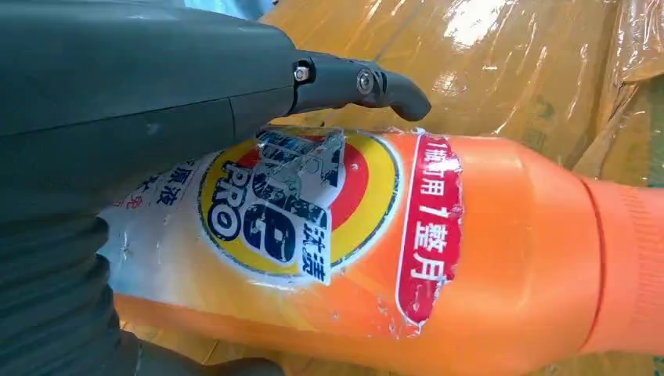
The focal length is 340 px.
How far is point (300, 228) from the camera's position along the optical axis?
0.098 metres

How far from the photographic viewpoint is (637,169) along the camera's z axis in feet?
0.518

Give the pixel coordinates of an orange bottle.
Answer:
[485,258]

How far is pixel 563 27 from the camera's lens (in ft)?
0.696

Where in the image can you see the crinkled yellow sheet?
(501, 71)

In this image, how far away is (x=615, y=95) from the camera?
177mm
